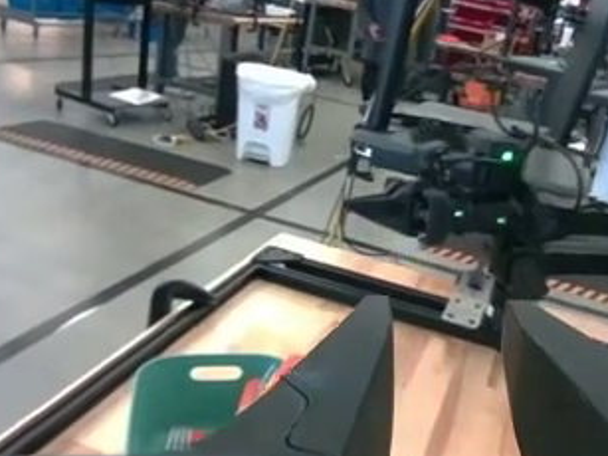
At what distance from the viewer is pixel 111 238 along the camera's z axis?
301.9 cm

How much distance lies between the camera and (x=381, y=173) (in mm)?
1500

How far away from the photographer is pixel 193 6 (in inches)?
188.60

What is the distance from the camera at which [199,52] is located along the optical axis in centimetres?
545.4

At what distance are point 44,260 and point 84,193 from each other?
0.787 metres

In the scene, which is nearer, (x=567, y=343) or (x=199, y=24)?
(x=567, y=343)

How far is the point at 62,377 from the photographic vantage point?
81.12 inches

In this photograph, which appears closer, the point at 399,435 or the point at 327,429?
the point at 327,429

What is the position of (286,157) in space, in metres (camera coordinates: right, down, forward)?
(-0.103, -0.465, 4.299)

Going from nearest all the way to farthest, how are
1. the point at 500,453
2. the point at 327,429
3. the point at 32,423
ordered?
the point at 327,429
the point at 32,423
the point at 500,453

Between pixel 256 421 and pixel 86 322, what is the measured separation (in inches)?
95.79

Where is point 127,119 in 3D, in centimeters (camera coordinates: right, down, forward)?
(-123.8, -77.4, 477.9)

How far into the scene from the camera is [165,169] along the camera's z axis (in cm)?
393.9

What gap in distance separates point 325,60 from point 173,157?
2.284 m

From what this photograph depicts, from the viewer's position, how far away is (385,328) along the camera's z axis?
9.1 cm

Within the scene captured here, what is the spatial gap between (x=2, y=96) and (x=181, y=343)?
4.626 meters

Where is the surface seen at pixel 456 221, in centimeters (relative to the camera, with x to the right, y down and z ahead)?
(19.1, -0.8, 78.3)

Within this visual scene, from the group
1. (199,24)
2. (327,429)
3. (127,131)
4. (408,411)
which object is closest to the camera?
(327,429)

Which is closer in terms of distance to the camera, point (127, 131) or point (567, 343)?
point (567, 343)

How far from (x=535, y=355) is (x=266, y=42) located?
18.768 ft

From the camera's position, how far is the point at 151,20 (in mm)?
5043

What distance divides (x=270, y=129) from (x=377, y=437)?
13.654ft

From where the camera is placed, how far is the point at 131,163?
396.3 cm
